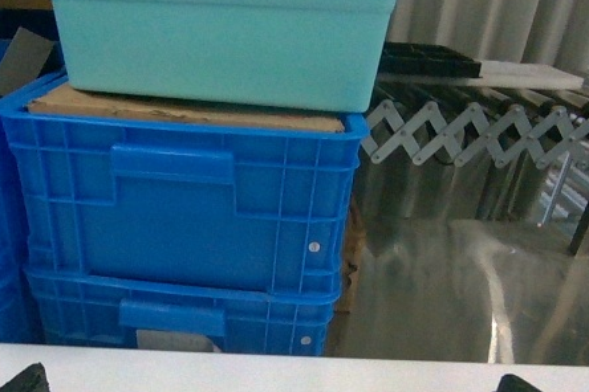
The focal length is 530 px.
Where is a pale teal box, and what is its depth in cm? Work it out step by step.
Location: (219, 39)
Edges: (60, 30), (381, 49)
Size in pixels = sqrt((381 - 60)^2 + (49 - 30)^2) = 322 px
Actual size: about 29.8 cm
Depth = focal length * actual size / size in pixels = 530 * 29.8 / 322 = 49.0 cm
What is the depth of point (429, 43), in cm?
182.6
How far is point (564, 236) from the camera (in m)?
1.344
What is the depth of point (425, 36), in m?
1.820
